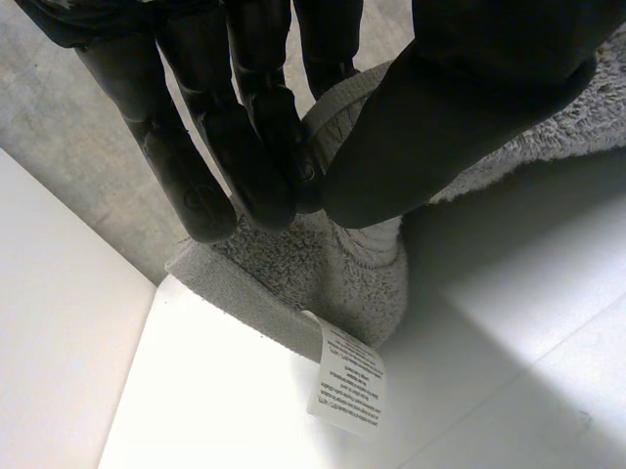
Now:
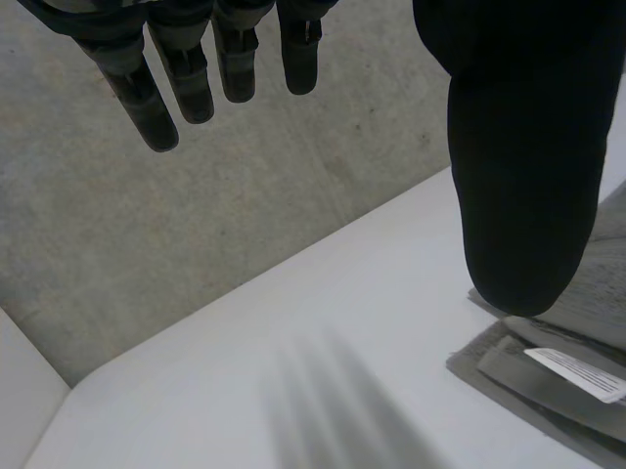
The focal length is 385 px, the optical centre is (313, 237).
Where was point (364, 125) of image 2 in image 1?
out of view
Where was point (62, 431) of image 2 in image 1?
[163, 313]
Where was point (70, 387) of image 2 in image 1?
[156, 285]
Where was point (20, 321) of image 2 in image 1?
[93, 226]
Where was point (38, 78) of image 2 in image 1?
out of view
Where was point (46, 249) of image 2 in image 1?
[100, 147]
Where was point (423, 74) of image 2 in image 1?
out of view
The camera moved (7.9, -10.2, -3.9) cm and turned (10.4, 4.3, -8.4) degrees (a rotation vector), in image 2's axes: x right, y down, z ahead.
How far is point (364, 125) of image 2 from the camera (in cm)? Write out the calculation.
Same point in image 1: out of view, so can't triangulate
Estimated depth ~ 70.6 cm
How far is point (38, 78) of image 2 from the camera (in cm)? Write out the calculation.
Same point in image 1: out of view, so can't triangulate
Estimated depth ~ 56.4 cm
